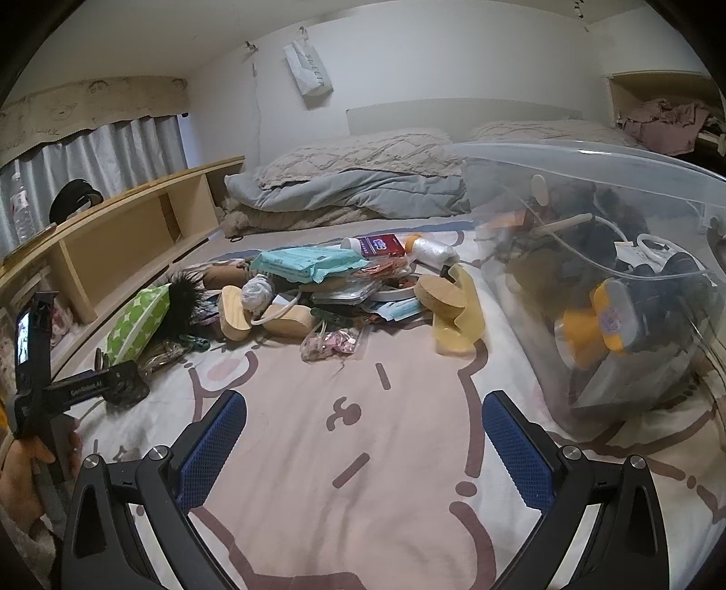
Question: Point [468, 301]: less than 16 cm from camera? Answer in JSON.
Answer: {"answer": false}

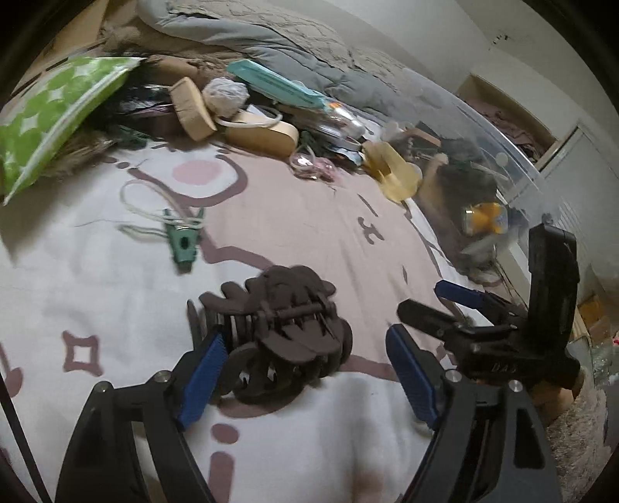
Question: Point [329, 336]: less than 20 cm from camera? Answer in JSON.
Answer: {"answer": true}

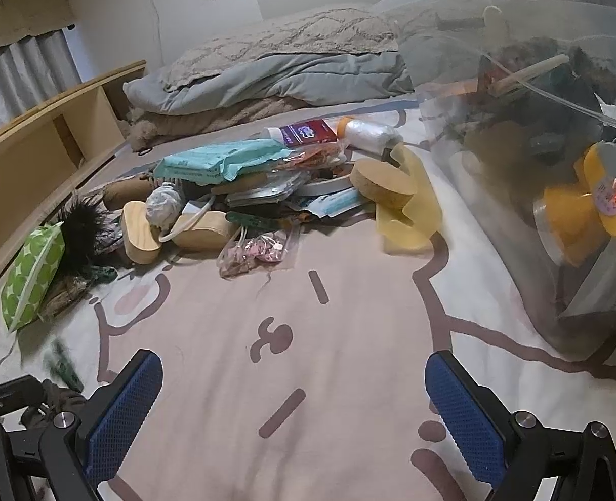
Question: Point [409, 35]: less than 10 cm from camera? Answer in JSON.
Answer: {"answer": false}

